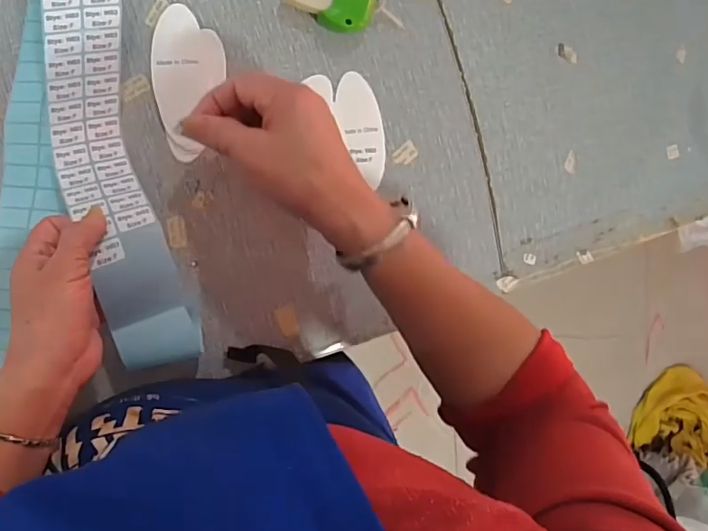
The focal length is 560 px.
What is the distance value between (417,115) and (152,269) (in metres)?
0.25

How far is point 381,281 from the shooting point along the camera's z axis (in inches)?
13.26

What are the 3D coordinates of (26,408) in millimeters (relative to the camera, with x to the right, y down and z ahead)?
(-178, 76, 260)

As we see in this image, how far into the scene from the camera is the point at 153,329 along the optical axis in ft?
1.19

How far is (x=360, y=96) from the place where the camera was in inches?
17.04

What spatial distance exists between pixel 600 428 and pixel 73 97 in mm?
403

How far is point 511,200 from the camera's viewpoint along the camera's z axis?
496mm

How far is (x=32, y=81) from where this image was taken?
0.34 metres

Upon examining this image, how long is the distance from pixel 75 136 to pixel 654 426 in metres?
1.96

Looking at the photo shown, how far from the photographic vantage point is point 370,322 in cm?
47.0

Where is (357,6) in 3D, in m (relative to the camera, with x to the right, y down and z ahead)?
(0.014, -0.200, 0.401)

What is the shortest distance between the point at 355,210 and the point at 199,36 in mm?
191

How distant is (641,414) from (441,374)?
1.66 metres

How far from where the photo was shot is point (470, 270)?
1.625ft

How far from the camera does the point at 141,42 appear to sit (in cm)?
37.2

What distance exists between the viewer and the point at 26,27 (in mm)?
339

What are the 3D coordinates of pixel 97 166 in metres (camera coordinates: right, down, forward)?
(-0.178, -0.075, 0.363)
